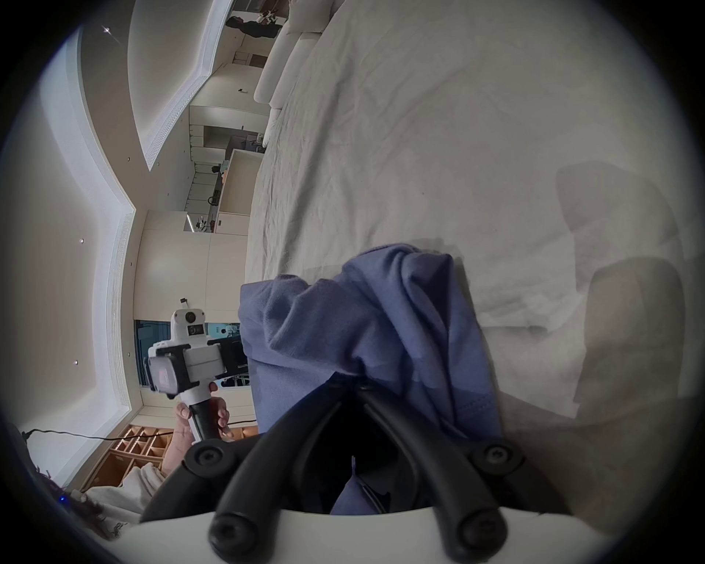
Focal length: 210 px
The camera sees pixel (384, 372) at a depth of 7.7 centimetres.
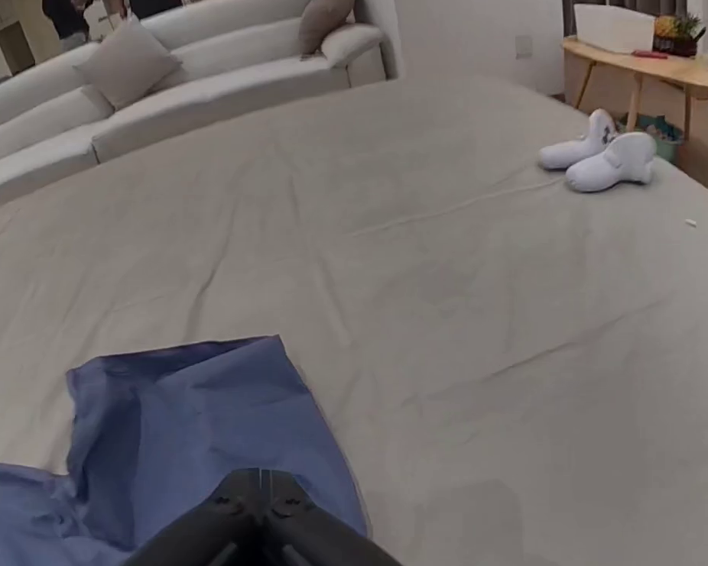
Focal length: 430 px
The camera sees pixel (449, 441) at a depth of 26.4 centimetres.
